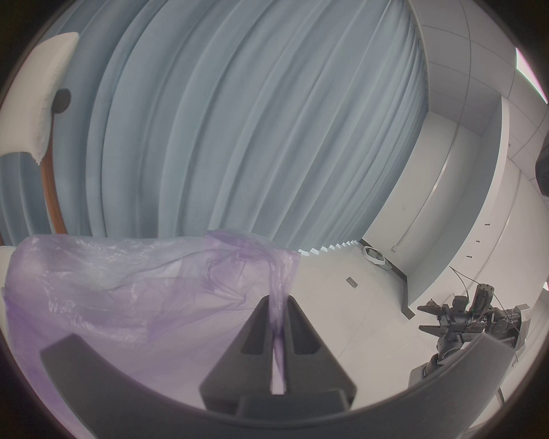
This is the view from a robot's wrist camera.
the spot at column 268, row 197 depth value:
0.77 m
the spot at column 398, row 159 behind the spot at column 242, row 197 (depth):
0.81 m
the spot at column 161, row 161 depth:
0.35 m
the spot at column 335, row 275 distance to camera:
1.24 m
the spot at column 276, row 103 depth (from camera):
0.50 m
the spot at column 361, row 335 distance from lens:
0.73 m
